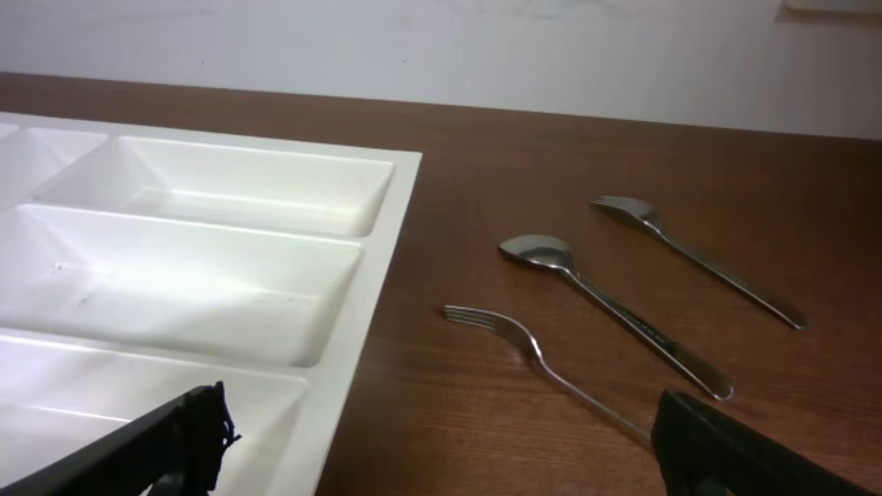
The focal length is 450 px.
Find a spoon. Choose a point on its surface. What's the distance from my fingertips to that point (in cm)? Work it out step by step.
Where the fingertips would meet: at (436, 410), depth ~ 9.5 cm
Spoon: at (538, 250), depth ~ 35.5 cm
Ahead = object depth - fingertip depth = 35.5 - 9.5 = 26.0 cm
Right of the fingertips ~ 8.0 cm
Down from the fingertips ~ -3.2 cm
Total distance = sqrt(ahead**2 + right**2 + down**2) = sqrt(26.0**2 + 8.0**2 + (-3.2)**2) = 27.4 cm
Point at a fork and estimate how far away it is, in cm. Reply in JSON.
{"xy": [629, 208], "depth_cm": 40.3}
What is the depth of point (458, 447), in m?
0.242
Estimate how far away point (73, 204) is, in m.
0.341
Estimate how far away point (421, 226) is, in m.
0.390
